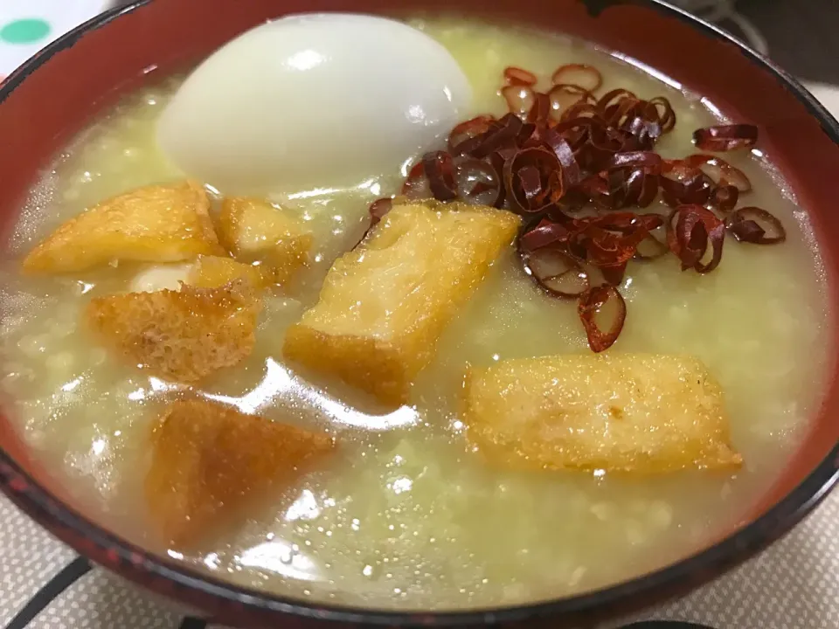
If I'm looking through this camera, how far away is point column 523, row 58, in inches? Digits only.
9.6
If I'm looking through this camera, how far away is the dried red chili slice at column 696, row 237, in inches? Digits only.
7.8
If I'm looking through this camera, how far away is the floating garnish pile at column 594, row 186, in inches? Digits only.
8.0
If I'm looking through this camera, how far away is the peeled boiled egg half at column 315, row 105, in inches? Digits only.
8.3
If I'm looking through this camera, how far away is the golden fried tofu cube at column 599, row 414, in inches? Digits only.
6.7
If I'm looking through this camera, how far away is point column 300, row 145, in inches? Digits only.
8.3
